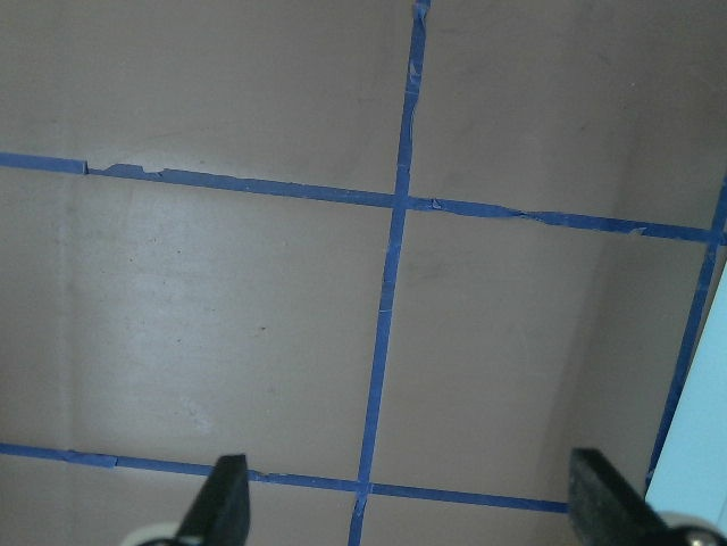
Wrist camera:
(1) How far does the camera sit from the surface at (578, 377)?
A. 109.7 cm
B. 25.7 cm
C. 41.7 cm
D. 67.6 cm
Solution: C
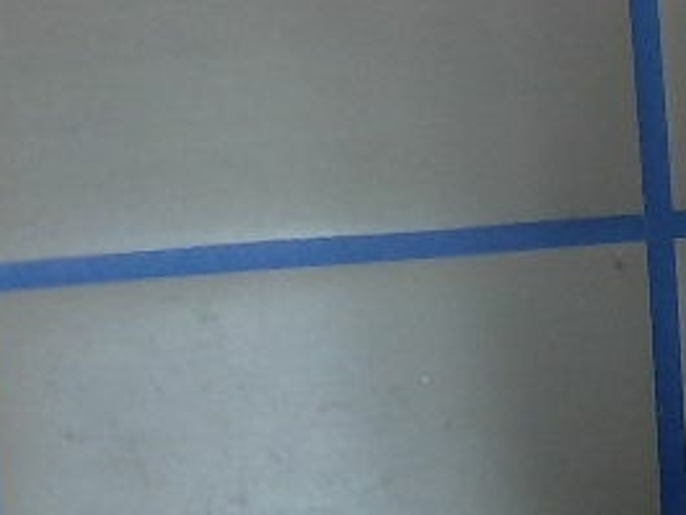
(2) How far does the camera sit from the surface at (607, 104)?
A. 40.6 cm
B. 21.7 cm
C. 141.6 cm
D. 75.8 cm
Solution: A
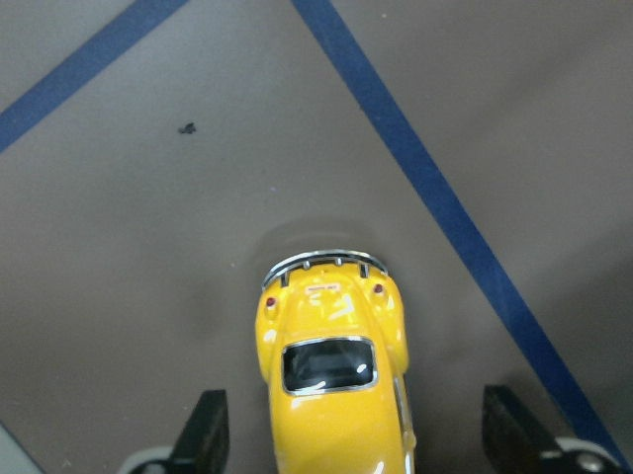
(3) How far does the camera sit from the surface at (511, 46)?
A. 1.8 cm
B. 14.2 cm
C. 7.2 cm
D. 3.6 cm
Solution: B
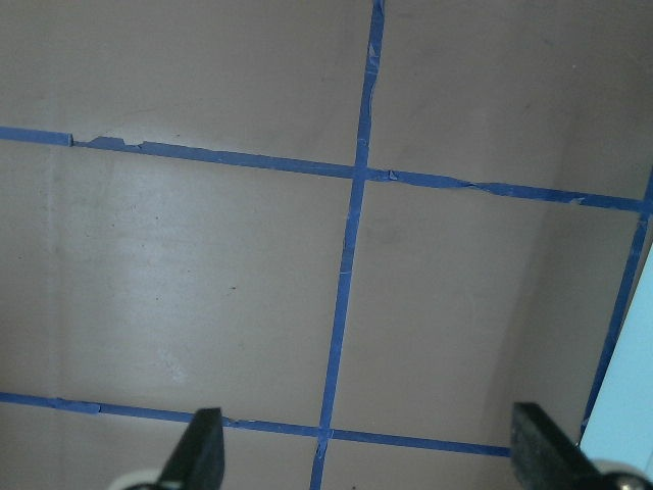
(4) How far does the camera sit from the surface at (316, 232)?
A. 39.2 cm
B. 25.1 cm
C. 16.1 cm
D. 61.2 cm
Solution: A
